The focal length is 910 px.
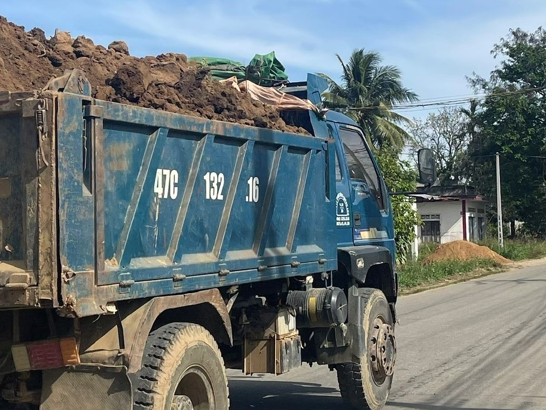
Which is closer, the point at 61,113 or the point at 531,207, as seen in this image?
the point at 61,113

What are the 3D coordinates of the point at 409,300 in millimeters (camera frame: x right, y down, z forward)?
(3294, 2299, 22129)

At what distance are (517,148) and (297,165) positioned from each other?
155 feet

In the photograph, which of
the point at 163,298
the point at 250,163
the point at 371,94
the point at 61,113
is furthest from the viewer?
the point at 371,94

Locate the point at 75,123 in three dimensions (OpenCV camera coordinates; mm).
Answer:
(-1019, -423, 4676)

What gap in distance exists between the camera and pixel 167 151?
5.56m

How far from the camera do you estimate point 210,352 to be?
5.83 meters

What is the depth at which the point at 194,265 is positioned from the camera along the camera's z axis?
19.0 ft

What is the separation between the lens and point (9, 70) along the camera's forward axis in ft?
19.4

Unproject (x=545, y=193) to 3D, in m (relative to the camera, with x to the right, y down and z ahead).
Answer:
(15.96, -0.68, 53.17)

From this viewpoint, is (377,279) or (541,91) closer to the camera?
(377,279)

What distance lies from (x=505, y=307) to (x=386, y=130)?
21.5 m

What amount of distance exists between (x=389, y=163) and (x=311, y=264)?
19.7m

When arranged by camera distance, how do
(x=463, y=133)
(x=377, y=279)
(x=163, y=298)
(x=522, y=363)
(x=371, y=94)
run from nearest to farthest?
(x=163, y=298) < (x=377, y=279) < (x=522, y=363) < (x=371, y=94) < (x=463, y=133)

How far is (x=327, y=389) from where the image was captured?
10142 mm

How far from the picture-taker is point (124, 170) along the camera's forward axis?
511 centimetres

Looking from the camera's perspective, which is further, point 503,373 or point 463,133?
point 463,133

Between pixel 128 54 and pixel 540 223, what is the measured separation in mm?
51154

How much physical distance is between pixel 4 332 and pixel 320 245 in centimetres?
337

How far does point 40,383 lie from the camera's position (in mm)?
5345

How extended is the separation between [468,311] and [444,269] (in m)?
12.5

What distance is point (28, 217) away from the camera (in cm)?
463

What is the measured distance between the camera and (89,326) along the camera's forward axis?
508 centimetres
